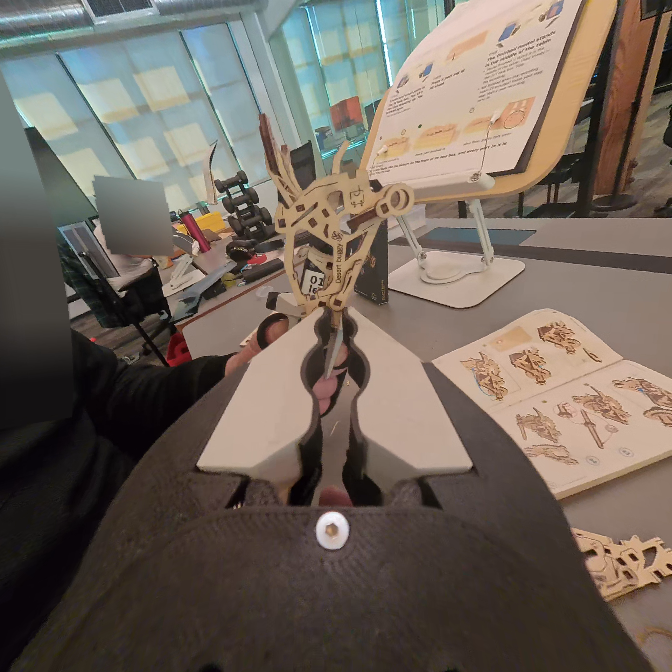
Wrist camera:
Prompt: camera to the surface at (361, 564) distance pls
Give it in inches. Roughly is fine. Digits only.
Response: 2

Prompt: 6 inches: is the surface at (75, 484) farther than that from the camera?
Response: Yes.

Prompt: Guess how far the surface at (384, 359) is from the lens. Give it in inches. Roughly is fine. Digits only.
Response: 4

Prompt: Tell me the distance from the viewpoint to the surface at (10, 590). Give it in inches. Roughly is fine. Digits only.
Response: 7

Prompt: Which one is more in the foreground, the surface at (314, 292) or the surface at (86, 230)?
Response: surface at (314, 292)

Prompt: Let me check the distance from the surface at (86, 230) to the surface at (257, 213). Give it in inches. Roughly is fine. Digits only.
Response: 38

